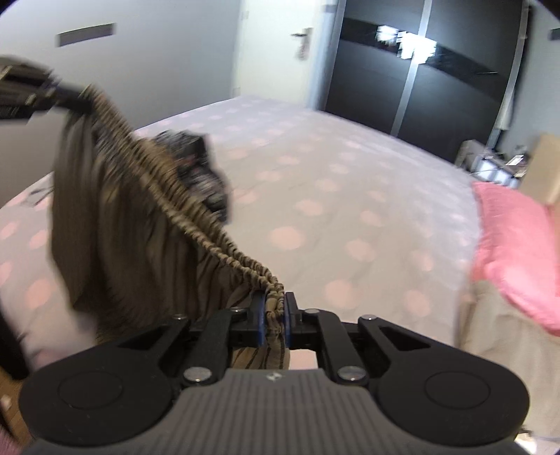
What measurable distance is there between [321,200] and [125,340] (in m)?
0.665

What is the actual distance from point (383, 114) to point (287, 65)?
3.512 feet

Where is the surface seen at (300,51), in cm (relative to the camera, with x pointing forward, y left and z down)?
(206.6, -23.0, -177.6)

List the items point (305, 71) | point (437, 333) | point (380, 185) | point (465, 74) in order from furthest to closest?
point (305, 71) → point (465, 74) → point (380, 185) → point (437, 333)

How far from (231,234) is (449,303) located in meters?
0.522

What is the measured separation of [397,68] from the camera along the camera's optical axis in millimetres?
1810

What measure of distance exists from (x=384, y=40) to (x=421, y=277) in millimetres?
2269

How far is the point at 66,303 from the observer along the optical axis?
345 mm

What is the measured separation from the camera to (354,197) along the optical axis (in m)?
0.740

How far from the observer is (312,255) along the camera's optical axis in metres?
0.536

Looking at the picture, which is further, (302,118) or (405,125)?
(405,125)

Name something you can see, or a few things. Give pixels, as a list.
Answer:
- garment (116,217)

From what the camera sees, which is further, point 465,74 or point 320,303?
point 465,74

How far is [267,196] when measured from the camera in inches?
26.47

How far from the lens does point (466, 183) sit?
1.064 meters

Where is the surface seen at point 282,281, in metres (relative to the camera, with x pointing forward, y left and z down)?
(0.474, -0.010, 0.088)

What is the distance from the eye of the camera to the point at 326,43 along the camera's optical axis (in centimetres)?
194.3

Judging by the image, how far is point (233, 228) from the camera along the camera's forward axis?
564 millimetres
